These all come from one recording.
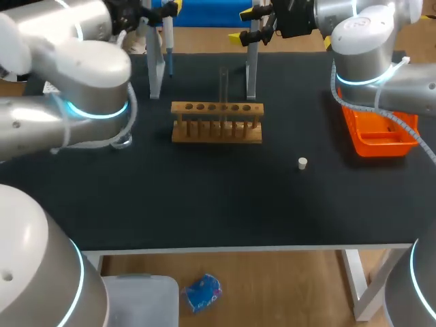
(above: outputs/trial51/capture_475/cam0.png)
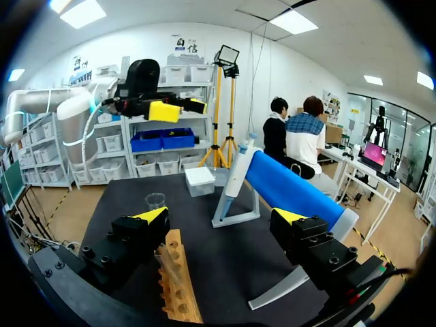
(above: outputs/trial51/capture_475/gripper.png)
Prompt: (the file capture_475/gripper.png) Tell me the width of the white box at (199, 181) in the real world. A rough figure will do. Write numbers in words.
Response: Eleven centimetres.

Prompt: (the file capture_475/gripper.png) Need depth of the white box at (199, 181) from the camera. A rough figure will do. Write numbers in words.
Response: Fifty-five centimetres.

